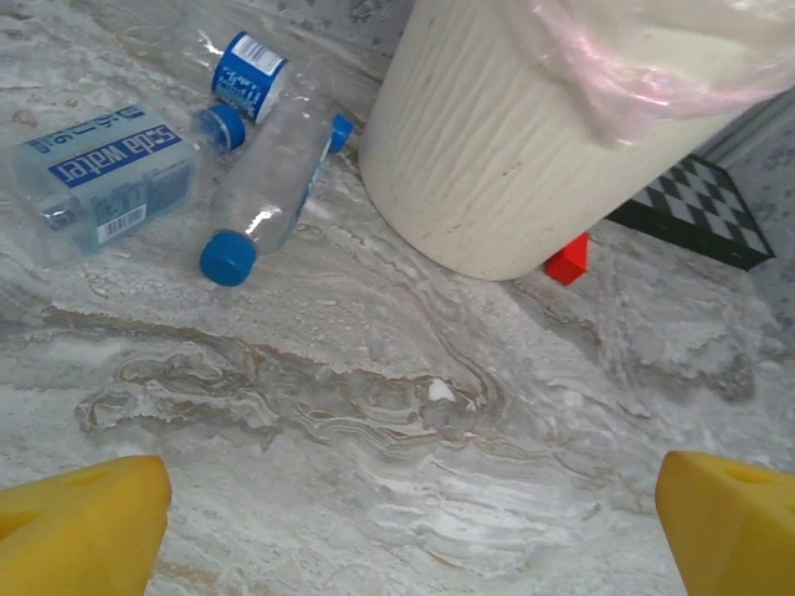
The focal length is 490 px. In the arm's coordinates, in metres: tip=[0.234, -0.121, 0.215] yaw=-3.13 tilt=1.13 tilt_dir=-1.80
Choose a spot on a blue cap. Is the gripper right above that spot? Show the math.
Blue cap: pixel (229, 258)
Where the gripper would land: (226, 582)
Offset right in the picture: about -0.040 m
Offset up in the picture: about 0.164 m
Picture right, in the arm's axes = (cos(yaw), sin(yaw)) = (cos(-3.13), sin(-3.13)) = (-1.000, -0.012)
Picture up, in the arm's axes = (-sin(yaw), cos(yaw)) = (0.012, -1.000)
Move = offset right * picture right + offset up * picture up = -0.040 * (-1.000, -0.012) + 0.164 * (0.012, -1.000) = (0.042, -0.164) m
Target = tip + move = (0.234, -0.121) + (0.042, -0.164) = (0.276, -0.285) m
Length of the move = sqrt(0.042^2 + (-0.164)^2) = 0.169 m
Lined up (within 0.02 m)? 0.169 >= 0.02, so no
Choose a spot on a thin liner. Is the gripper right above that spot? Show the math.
Thin liner: pixel (646, 62)
Where the gripper would land: (226, 582)
Offset right in the picture: about 0.128 m
Offset up in the picture: about 0.224 m
Picture right, in the arm's axes = (cos(yaw), sin(yaw)) = (cos(-3.13), sin(-3.13)) = (-1.000, -0.012)
Picture up, in the arm's axes = (-sin(yaw), cos(yaw)) = (0.012, -1.000)
Move = offset right * picture right + offset up * picture up = 0.128 * (-1.000, -0.012) + 0.224 * (0.012, -1.000) = (-0.125, -0.226) m
Target = tip + move = (0.234, -0.121) + (-0.125, -0.226) = (0.109, -0.347) m
Length of the move = sqrt((-0.125)^2 + (-0.226)^2) = 0.258 m
Lined up (within 0.02 m)? 0.258 >= 0.02, so no
